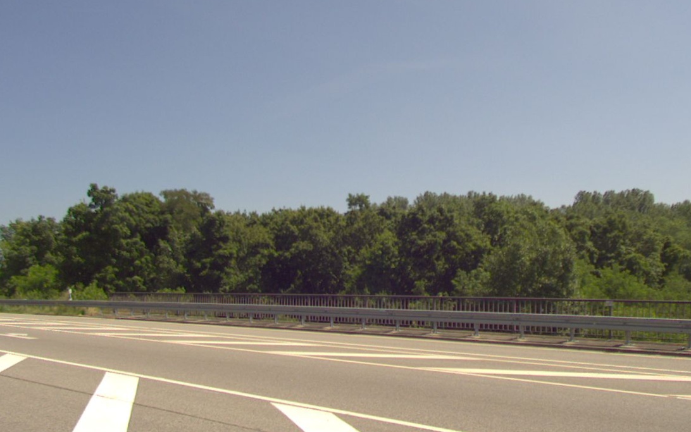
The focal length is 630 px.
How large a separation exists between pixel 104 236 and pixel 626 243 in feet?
173

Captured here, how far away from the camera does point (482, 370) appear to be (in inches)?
417

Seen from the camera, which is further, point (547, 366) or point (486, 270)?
point (486, 270)

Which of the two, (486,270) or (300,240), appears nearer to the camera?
(486,270)

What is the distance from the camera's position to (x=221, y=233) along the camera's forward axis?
131 feet

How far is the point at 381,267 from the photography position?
44008mm

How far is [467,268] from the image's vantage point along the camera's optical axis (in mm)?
46436

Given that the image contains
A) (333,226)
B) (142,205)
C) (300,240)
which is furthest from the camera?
(142,205)

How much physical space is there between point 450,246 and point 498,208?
10.2m

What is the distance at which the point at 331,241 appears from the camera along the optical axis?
53.2 metres

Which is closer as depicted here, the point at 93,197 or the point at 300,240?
the point at 93,197

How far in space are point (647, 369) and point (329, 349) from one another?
6566 mm

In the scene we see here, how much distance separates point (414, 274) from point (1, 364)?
3404 cm

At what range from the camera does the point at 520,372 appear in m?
10.2

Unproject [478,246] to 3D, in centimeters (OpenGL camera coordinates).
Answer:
(960, -214, -4529)

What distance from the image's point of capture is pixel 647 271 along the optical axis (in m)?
62.4

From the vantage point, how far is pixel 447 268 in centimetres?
4573

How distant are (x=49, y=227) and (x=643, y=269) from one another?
5682 cm

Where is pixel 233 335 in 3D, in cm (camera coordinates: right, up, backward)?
(-330, -345, -1851)

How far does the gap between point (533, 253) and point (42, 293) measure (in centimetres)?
3573

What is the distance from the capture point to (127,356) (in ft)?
40.7

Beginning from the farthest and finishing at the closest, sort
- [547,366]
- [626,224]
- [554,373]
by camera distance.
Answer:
[626,224], [547,366], [554,373]

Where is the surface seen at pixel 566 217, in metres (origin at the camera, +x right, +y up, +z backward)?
(22.64, -0.16, -64.63)
